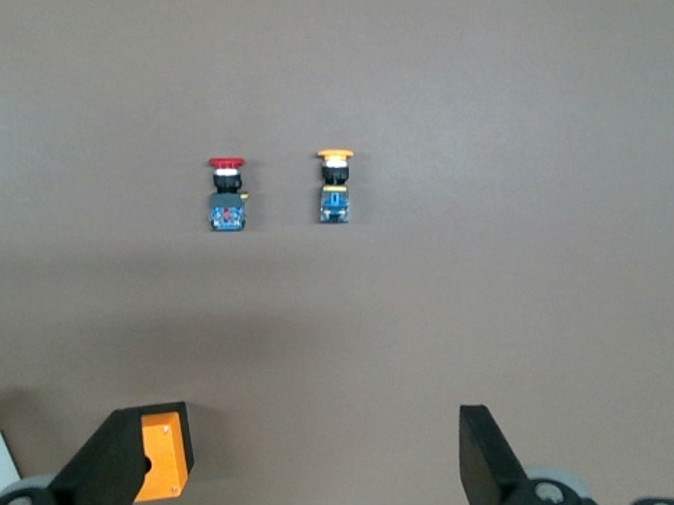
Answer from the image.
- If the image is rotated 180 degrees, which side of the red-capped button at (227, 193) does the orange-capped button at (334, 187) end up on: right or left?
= left
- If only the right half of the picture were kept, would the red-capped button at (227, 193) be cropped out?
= yes
